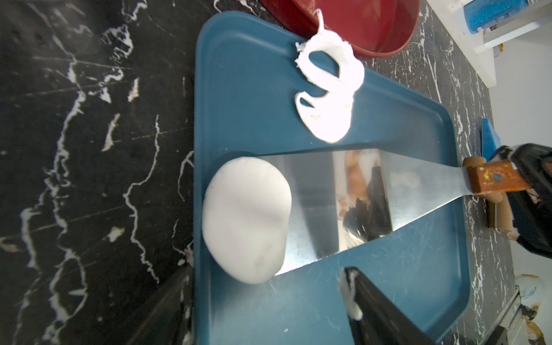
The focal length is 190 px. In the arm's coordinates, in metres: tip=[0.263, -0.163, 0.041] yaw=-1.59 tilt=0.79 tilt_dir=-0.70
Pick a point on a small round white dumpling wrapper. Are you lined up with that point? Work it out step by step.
Small round white dumpling wrapper: at (248, 194)
Going straight down, the gripper lands at: (256, 267)
Error right in the image ≈ -0.003 m
Error up in the image ≈ 0.038 m
Image right, in the arm's axes = (cos(yaw), sin(yaw)) = (cos(-1.59), sin(-1.59)) = (-0.019, -1.000)
Image up, in the arm's axes = (-sin(yaw), cos(yaw)) = (1.000, -0.019)
Move = error right × image right + error up × image up = -0.003 × (-0.019, -1.000) + 0.038 × (1.000, -0.019) = (0.038, 0.002) m
New position = tip + move = (0.263, -0.163) + (0.038, 0.002) = (0.301, -0.161) m
Distance to move = √(0.038² + 0.002²) = 0.038 m
Lined up (within 0.02 m)? 0.038 ≥ 0.02, so no
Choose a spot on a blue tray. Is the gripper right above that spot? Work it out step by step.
Blue tray: at (250, 79)
Going straight down, the gripper lands at: (256, 267)
Error right in the image ≈ 0.002 m
Error up in the image ≈ 0.112 m
Image right, in the arm's axes = (cos(yaw), sin(yaw)) = (cos(-1.59), sin(-1.59)) = (-0.019, -1.000)
Image up, in the arm's axes = (-sin(yaw), cos(yaw)) = (1.000, -0.019)
Move = error right × image right + error up × image up = 0.002 × (-0.019, -1.000) + 0.112 × (1.000, -0.019) = (0.112, -0.004) m
New position = tip + move = (0.263, -0.163) + (0.112, -0.004) = (0.375, -0.167) m
Distance to move = √(0.112² + (-0.004)²) = 0.112 m
Lined up (within 0.02 m)? 0.112 ≥ 0.02, so no
